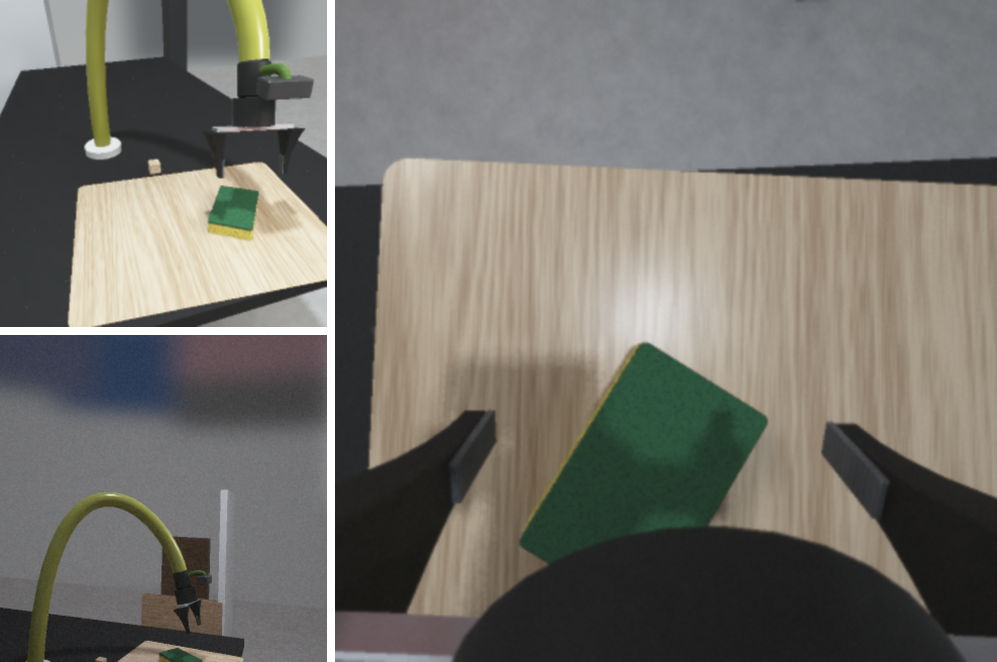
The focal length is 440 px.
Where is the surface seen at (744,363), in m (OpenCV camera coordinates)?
(0.041, 0.017, 0.239)

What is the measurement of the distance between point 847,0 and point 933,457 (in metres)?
1.369

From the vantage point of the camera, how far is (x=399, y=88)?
1005 mm

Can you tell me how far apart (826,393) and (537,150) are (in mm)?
1022

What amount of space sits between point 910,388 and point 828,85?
117.7 cm

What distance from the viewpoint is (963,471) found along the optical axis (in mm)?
256

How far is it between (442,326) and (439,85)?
1.099m

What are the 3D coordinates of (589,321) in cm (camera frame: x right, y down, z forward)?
(-4.1, -0.5, 22.7)

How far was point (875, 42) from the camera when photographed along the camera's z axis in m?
1.204

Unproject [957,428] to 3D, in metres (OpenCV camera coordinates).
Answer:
(0.159, 0.054, 0.257)

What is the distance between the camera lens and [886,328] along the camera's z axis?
0.253m

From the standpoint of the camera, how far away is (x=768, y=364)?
241 millimetres

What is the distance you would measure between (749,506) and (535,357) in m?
0.137

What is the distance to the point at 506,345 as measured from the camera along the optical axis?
220 mm

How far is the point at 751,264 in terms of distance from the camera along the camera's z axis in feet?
0.795

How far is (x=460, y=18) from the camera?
1036 millimetres

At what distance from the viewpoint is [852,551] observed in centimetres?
24.4
